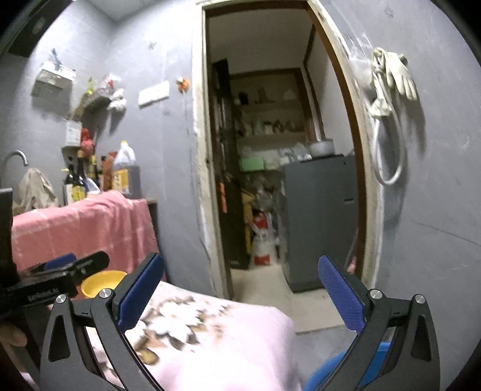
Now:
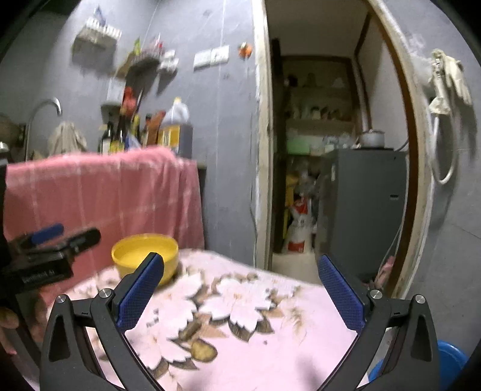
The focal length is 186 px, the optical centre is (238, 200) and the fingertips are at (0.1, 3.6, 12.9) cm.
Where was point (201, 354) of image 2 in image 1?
[148, 359]
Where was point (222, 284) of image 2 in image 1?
[164, 307]
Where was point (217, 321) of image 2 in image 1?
[160, 336]
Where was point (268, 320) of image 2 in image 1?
[195, 334]
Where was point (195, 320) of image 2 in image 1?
[145, 335]
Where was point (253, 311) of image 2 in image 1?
[185, 327]
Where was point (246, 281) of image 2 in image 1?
[183, 304]
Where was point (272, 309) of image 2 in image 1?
[200, 325]
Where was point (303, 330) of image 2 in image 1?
[221, 341]
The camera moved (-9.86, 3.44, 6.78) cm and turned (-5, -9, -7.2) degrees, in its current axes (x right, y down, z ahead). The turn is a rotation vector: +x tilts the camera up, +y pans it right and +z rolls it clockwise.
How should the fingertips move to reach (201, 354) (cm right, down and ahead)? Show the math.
Same point in image 1: (148, 359)
Lens distortion: too large to triangulate
Depth ≈ 16.4 cm
Right of the camera ≈ -4.5 cm
Down from the camera ≈ 18.6 cm
Offset = (right, down, depth) - fingertips = (-4.5, 18.6, 16.4) - (0.1, 3.6, 12.9) = (-4.6, 15.0, 3.5) cm
Would closing now pinch that exact spot? no
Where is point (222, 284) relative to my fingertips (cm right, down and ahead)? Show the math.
Same point in image 1: (164, 307)
Lens distortion: too large to triangulate
Depth ≈ 28.8 cm
Right of the camera ≈ -2.6 cm
Down from the camera ≈ 14.1 cm
Offset = (right, down, depth) - fingertips = (-2.6, 14.1, 28.8) - (0.1, 3.6, 12.9) = (-2.7, 10.5, 15.9) cm
Would closing now pinch that exact spot? no
